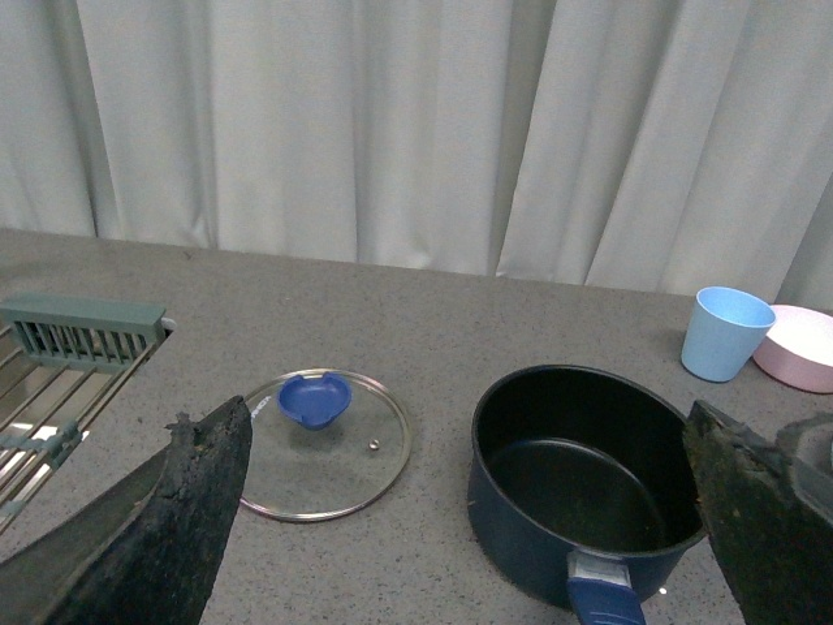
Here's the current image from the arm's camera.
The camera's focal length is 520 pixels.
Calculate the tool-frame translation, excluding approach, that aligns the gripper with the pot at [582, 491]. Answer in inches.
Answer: right by 5.0 inches / down by 10.4 inches
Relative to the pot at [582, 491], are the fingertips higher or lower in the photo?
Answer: higher
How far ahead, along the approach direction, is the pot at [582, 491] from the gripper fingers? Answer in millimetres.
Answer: 217 millimetres
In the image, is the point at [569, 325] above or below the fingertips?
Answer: above
